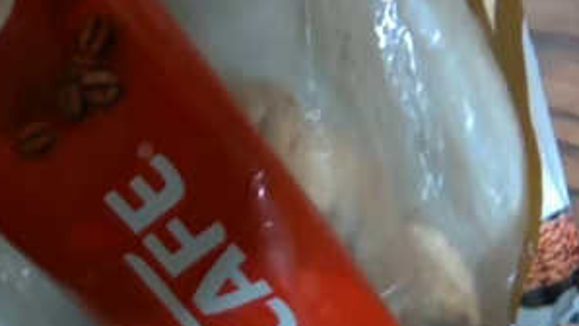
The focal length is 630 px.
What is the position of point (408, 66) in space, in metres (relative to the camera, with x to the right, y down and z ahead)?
(0.015, -0.012, 0.086)

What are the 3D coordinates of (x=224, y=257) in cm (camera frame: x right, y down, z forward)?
(-0.8, 1.1, 7.1)

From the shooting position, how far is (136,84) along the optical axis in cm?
6.6

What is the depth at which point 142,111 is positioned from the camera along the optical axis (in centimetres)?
6.7

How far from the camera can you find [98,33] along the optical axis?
6.5 centimetres

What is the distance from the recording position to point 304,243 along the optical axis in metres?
0.074

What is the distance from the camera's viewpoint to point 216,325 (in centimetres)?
7.2

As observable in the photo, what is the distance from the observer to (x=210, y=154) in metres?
0.069

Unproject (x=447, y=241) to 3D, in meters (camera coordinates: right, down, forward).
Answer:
(0.021, 0.011, 0.089)

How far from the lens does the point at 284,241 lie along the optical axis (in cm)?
7.3

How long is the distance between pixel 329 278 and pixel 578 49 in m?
0.057

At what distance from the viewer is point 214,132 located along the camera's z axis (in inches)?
2.74

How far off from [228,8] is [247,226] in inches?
1.09

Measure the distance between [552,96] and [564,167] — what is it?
1.2 cm

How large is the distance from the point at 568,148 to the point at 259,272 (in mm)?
62

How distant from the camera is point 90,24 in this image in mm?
64
